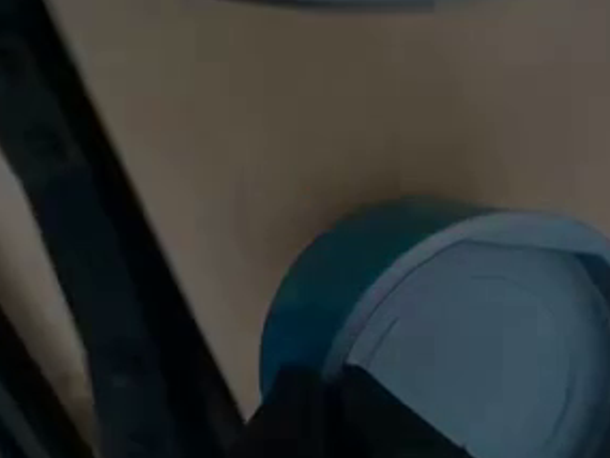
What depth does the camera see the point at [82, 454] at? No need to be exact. 218 mm
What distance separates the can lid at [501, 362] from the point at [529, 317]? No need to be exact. 10 mm
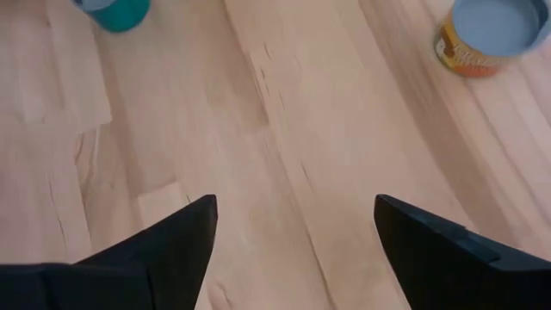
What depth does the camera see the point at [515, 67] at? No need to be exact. 223 mm
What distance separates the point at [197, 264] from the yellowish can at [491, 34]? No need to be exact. 249 mm
